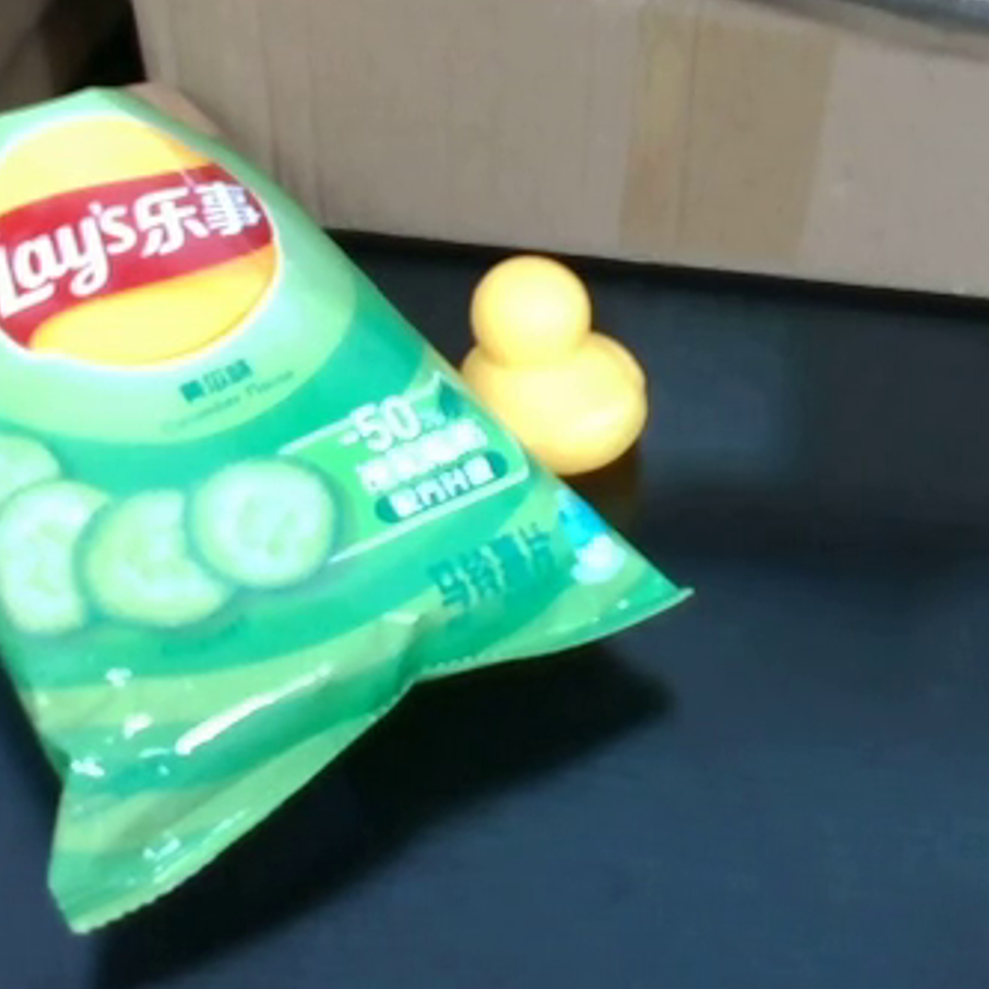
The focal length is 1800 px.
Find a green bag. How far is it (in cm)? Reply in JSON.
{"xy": [233, 515], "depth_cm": 36.3}
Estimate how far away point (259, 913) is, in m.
0.352
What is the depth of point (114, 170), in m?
0.395
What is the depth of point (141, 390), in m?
0.372
